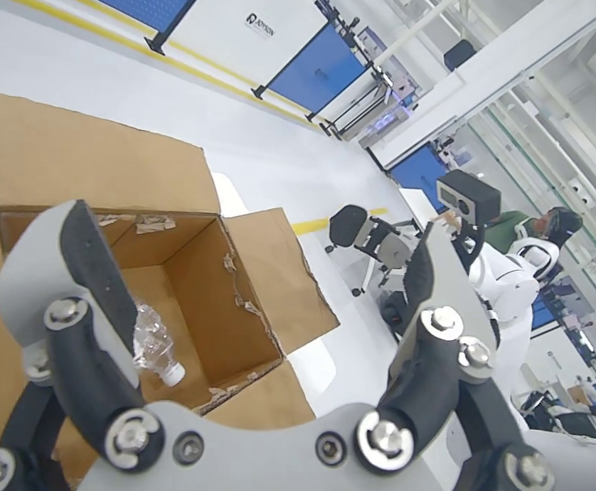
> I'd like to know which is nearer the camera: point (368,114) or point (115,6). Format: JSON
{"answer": "point (115,6)"}
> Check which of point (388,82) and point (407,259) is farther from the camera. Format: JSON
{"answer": "point (388,82)"}
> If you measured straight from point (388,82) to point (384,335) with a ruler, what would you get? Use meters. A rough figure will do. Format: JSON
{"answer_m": 3.9}
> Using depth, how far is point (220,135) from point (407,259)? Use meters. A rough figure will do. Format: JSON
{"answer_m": 2.3}
